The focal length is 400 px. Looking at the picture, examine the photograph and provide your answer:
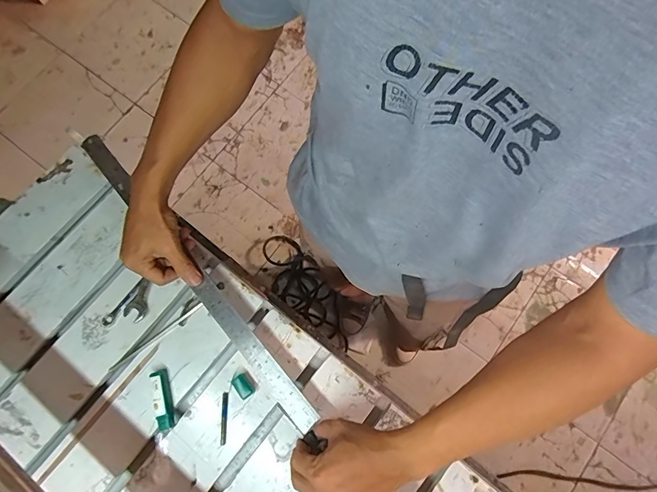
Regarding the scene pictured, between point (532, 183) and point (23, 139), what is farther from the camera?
point (23, 139)

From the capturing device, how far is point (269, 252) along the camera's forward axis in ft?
4.600

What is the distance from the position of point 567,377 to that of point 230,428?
408mm

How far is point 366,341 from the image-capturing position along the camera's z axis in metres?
1.327

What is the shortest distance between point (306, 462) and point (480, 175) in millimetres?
354

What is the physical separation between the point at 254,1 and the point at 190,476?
0.548 m

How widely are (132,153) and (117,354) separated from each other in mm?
1124

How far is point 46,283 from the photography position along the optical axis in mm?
587

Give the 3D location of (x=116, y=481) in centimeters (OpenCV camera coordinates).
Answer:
(-28.1, 31.1, 53.3)

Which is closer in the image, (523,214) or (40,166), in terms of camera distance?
(523,214)

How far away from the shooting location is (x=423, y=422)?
0.405 m

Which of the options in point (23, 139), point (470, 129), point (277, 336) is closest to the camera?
point (470, 129)

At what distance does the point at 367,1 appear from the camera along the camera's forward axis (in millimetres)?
218

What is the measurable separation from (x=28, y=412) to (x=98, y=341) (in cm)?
12.1

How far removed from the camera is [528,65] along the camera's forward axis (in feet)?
0.646

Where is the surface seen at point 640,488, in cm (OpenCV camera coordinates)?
(92.1, 71.9, 119.1)

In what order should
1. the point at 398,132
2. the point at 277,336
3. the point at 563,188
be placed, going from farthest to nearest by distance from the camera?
1. the point at 277,336
2. the point at 398,132
3. the point at 563,188

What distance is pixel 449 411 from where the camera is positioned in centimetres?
39.1

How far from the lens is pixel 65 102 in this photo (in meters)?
1.502

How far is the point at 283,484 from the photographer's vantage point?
518mm

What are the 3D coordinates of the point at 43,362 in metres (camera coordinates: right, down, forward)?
(-0.395, 0.162, 0.558)

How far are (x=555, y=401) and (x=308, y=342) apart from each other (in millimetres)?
313
